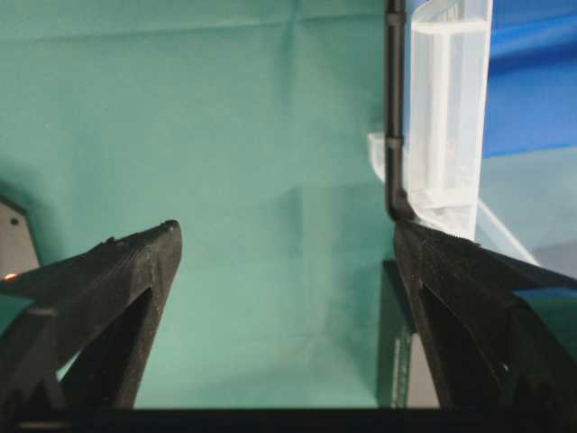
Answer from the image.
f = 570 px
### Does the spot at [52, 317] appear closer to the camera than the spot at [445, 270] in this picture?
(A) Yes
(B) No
(A) Yes

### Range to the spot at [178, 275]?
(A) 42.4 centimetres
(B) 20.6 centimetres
(A) 42.4 centimetres

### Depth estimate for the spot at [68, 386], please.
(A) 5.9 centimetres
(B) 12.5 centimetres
(B) 12.5 centimetres

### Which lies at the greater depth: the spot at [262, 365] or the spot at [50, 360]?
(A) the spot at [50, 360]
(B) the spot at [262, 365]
(B) the spot at [262, 365]

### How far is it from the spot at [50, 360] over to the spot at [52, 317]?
0.7 centimetres

